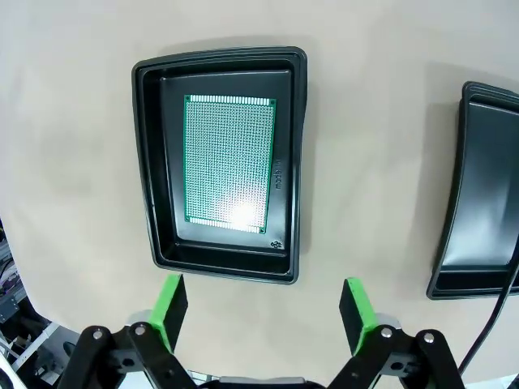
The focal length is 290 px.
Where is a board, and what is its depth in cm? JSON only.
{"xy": [228, 155], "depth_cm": 24.7}
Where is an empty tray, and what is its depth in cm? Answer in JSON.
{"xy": [486, 203], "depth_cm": 21.4}
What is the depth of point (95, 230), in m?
0.305
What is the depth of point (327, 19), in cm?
19.5
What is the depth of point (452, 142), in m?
0.208
